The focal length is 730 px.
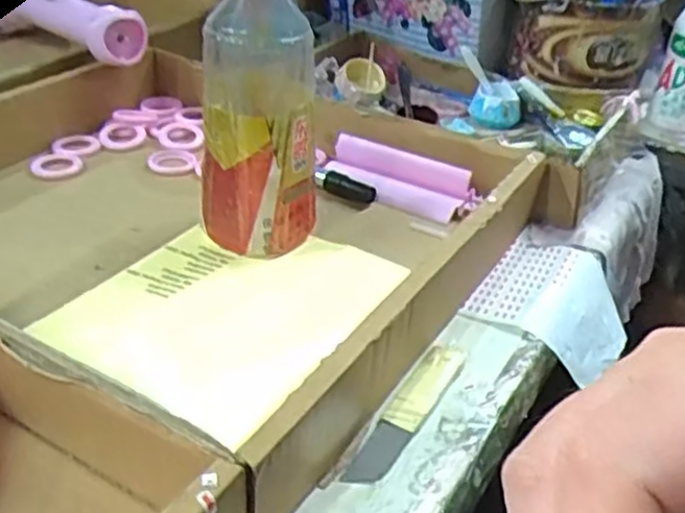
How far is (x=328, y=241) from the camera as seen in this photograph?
49.3 centimetres

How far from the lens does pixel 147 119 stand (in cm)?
62.1

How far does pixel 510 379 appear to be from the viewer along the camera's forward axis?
40.3 centimetres

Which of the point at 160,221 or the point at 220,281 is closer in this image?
the point at 220,281

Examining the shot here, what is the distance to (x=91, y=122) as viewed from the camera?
614mm

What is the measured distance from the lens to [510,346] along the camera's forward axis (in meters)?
0.43

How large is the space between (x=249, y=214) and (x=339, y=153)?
151mm

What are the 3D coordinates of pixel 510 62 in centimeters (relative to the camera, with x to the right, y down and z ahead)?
(16.6, -19.3, 73.0)

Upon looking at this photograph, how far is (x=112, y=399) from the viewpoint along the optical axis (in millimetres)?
292

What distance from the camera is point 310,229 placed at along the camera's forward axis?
1.596 feet

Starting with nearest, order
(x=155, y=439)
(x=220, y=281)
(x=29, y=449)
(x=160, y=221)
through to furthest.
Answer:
(x=155, y=439), (x=29, y=449), (x=220, y=281), (x=160, y=221)

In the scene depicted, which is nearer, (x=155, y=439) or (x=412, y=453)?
(x=155, y=439)

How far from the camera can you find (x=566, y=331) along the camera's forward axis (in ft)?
1.47

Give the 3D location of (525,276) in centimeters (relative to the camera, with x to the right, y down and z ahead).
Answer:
(12.0, 1.3, 48.3)

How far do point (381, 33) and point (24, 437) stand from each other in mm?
546

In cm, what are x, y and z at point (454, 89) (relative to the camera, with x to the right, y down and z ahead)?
(11.3, -16.9, 74.1)

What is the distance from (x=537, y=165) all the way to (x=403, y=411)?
0.728ft

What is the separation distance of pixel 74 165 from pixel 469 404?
35.6cm

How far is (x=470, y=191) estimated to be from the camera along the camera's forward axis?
0.54 meters

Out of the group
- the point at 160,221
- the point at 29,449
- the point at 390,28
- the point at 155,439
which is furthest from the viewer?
the point at 390,28

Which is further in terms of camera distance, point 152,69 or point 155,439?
point 152,69

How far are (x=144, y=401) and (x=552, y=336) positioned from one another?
24.9 centimetres

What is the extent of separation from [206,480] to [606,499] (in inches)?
6.58
